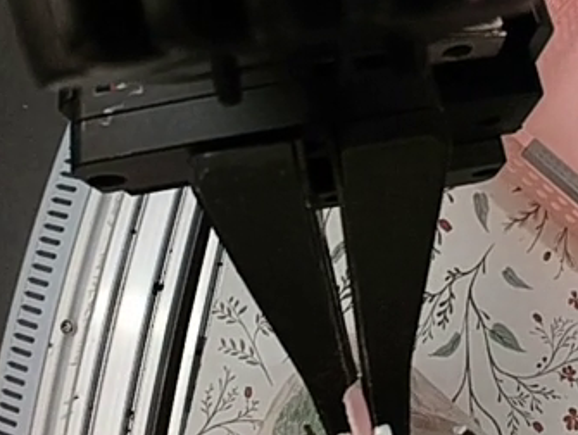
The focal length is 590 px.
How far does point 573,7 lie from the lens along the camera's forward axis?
1.589 ft

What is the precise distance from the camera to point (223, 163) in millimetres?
101

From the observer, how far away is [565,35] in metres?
0.476

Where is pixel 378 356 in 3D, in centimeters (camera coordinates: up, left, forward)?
(-2.6, -1.6, 10.8)

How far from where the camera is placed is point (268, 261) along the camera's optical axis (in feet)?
0.343

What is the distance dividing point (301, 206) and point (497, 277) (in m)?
0.356

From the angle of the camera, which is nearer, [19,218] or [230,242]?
[230,242]

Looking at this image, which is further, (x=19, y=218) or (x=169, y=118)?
(x=19, y=218)

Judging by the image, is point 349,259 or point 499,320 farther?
point 499,320

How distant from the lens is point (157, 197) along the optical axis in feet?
1.457

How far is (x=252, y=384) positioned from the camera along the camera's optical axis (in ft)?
1.330

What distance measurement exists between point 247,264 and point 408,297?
0.030 meters

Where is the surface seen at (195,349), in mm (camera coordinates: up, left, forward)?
(-95, 68, 414)

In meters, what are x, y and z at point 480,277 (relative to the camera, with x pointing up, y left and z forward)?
(-0.046, -0.141, 0.421)

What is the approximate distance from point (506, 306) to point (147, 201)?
0.282 meters

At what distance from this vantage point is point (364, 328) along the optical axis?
0.350ft

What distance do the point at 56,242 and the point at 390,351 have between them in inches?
15.21

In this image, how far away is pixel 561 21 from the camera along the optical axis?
48.0cm

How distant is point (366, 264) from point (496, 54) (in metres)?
0.053

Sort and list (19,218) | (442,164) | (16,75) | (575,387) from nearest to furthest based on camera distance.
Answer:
(442,164)
(575,387)
(19,218)
(16,75)

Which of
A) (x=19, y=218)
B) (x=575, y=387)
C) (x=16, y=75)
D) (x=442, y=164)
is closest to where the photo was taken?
(x=442, y=164)

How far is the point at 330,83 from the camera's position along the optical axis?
0.101 metres
